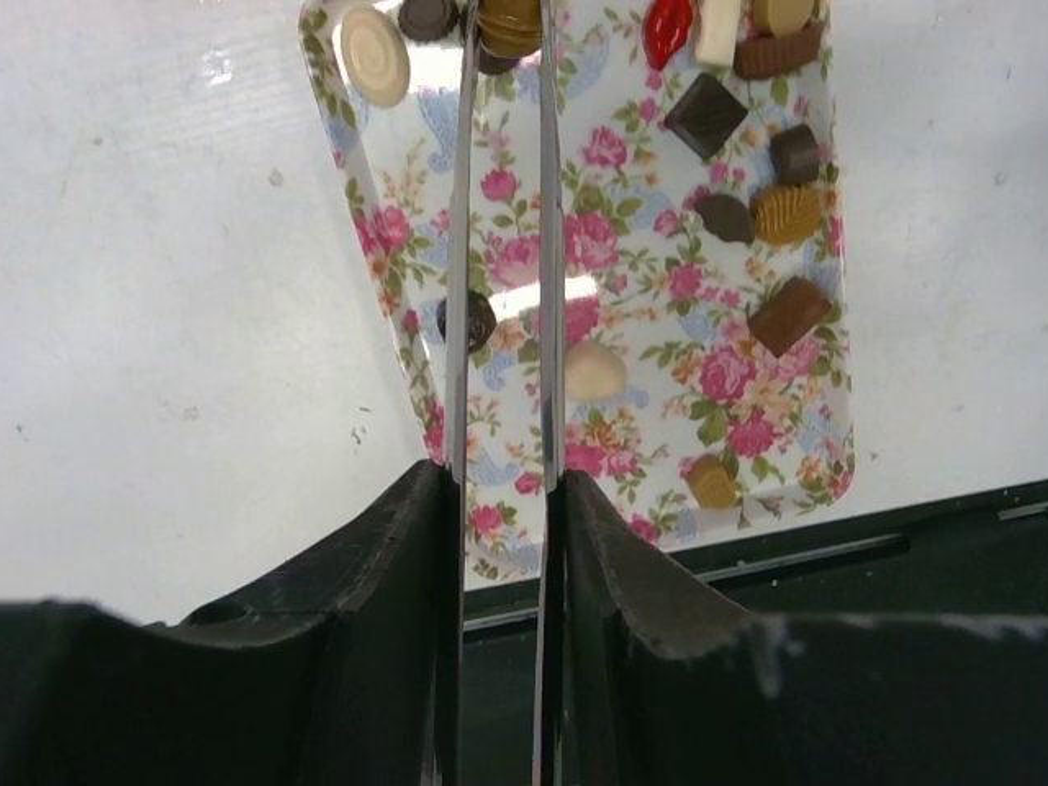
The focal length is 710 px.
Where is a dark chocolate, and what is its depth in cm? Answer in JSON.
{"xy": [708, 113], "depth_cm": 29.7}
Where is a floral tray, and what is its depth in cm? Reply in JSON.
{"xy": [664, 287], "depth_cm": 34.2}
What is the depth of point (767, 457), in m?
0.383
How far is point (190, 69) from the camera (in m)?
0.297
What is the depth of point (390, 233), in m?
0.326
